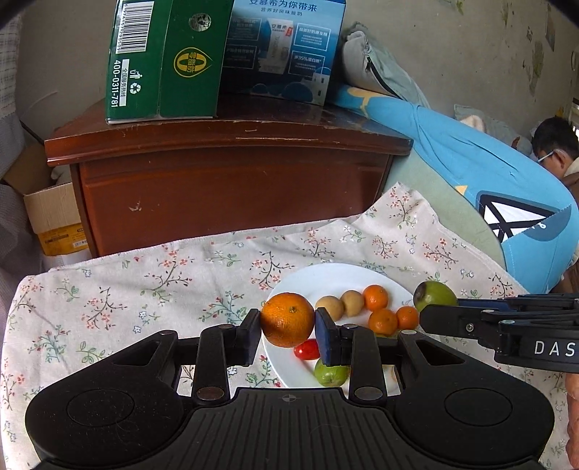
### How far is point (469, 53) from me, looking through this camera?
roughly 72.3 centimeters

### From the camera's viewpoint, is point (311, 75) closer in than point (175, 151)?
no

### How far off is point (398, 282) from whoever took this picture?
roughly 35.0 centimeters

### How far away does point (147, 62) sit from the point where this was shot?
roughly 17.5 centimeters

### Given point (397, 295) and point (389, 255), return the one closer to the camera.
point (397, 295)

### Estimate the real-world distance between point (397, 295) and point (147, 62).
roughly 38.0 centimeters

